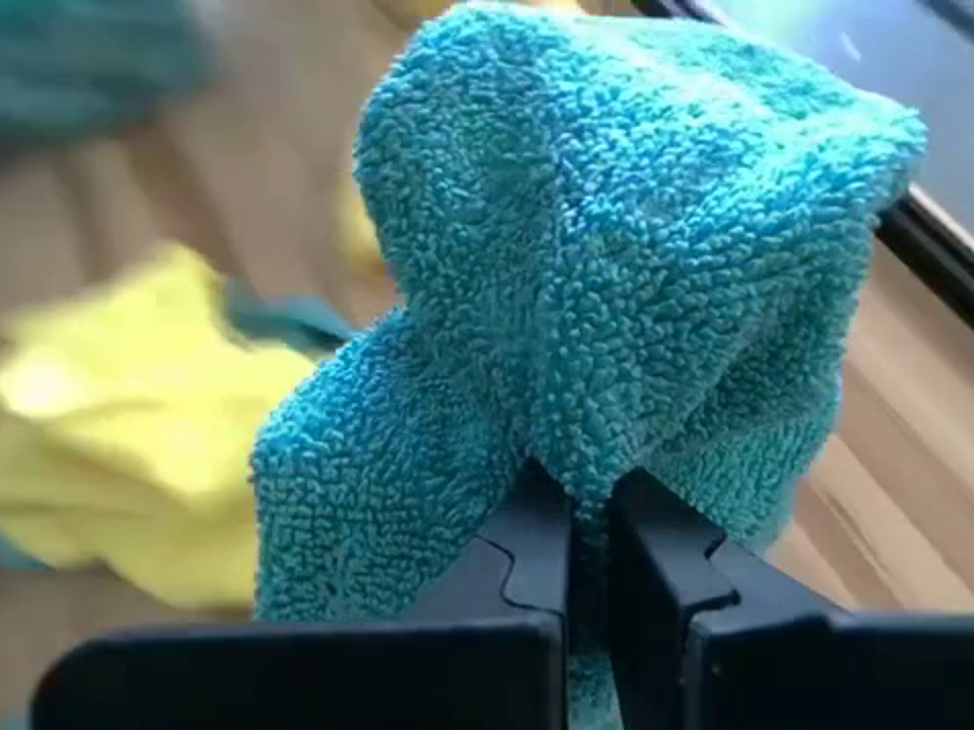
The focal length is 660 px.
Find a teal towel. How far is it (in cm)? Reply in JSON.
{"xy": [557, 442], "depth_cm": 9.4}
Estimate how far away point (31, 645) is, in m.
0.308
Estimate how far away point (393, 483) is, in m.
0.115
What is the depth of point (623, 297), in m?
0.094
